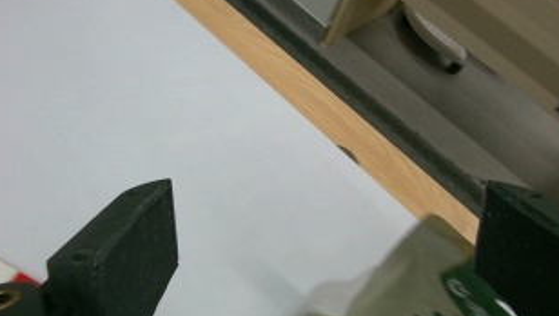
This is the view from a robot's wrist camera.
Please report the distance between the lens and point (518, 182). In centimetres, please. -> 147.2 centimetres
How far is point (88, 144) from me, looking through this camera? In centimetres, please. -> 34.6 centimetres
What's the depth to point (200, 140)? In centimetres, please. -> 38.4 centimetres
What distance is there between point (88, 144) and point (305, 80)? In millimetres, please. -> 275 millimetres
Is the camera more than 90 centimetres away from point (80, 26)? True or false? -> false
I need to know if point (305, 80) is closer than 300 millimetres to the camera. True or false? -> false
